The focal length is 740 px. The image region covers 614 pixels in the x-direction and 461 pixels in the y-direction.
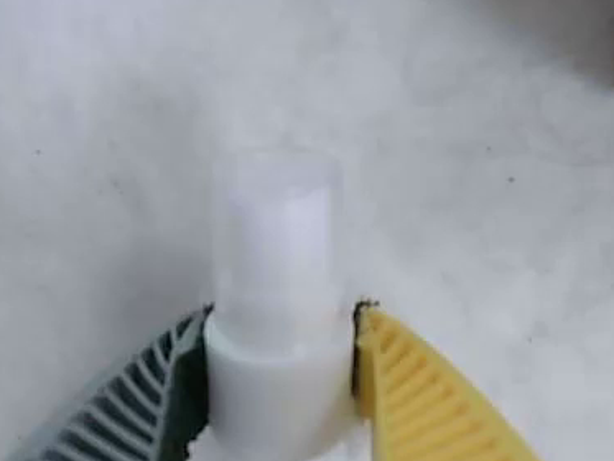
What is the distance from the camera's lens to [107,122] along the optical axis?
0.153 m

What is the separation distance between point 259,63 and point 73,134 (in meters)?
0.042

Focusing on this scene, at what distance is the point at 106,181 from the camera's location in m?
0.153

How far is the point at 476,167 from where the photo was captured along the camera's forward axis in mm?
147

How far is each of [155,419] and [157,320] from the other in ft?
0.165

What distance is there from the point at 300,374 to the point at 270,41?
0.070m

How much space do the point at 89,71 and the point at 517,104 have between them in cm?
8.7

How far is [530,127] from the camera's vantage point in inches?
5.77

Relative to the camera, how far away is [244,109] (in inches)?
5.95

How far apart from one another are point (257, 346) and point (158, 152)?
0.054m

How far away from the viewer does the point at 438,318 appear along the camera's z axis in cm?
14.7

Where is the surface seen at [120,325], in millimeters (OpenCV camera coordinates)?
(-38, 19, 153)

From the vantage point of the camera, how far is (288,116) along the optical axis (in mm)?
150

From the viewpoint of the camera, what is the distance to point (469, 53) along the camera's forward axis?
0.147 metres

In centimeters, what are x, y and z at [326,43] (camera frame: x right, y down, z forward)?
(0.4, -3.8, 14.9)

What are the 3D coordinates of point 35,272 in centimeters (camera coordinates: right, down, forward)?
(-5.6, 0.9, 15.4)

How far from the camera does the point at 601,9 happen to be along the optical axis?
0.476 feet

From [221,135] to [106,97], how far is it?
2.6 centimetres
